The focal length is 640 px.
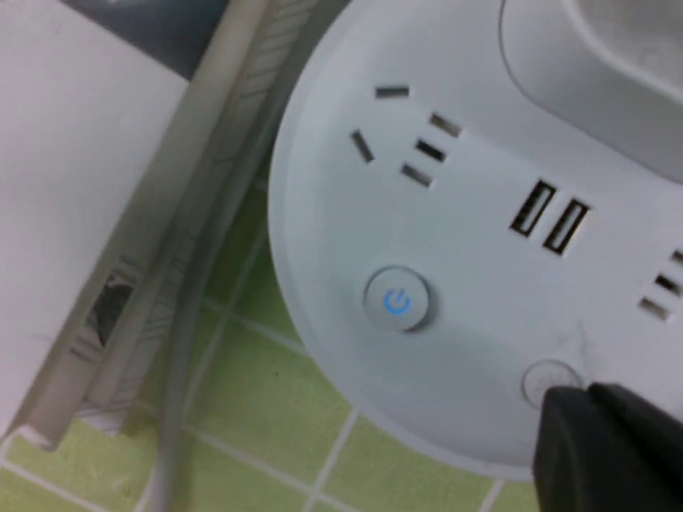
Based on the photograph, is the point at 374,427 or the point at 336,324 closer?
the point at 336,324

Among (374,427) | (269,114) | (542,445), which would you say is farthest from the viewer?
(374,427)

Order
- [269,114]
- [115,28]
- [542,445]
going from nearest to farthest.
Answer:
1. [542,445]
2. [115,28]
3. [269,114]

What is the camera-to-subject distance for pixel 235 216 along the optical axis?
0.187 meters

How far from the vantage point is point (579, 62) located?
9.9 cm

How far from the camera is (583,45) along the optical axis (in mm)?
92

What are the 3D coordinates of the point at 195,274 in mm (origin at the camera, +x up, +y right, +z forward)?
(-5, -41, 182)

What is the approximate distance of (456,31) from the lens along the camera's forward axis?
14.3 centimetres

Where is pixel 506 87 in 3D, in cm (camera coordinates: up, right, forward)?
(3.7, 3.6, 14.4)

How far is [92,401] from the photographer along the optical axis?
188mm

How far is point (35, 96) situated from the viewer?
0.486 feet

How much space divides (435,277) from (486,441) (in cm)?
4.5

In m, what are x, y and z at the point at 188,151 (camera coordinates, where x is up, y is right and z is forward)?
(0.025, -0.037, 0.157)

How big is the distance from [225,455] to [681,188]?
0.481 ft

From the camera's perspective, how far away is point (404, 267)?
0.153 m

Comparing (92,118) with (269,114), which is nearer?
(92,118)

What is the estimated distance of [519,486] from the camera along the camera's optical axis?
192 mm

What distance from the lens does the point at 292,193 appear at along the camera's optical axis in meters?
0.156

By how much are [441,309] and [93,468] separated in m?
0.127

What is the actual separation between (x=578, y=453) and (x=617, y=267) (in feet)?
0.230

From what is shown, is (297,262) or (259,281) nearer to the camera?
(297,262)

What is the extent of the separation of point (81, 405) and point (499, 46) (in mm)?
154

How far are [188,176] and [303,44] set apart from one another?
0.149ft
